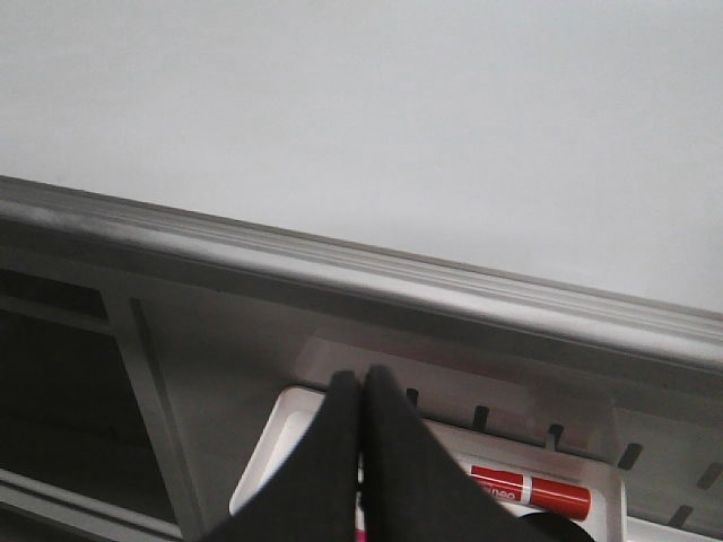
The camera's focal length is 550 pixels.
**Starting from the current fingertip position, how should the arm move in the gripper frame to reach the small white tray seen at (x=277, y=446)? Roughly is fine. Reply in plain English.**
To bring the fingertips to the small white tray seen at (x=277, y=446), the gripper must move 0.05 metres left, 0.15 metres down and 0.17 metres forward.

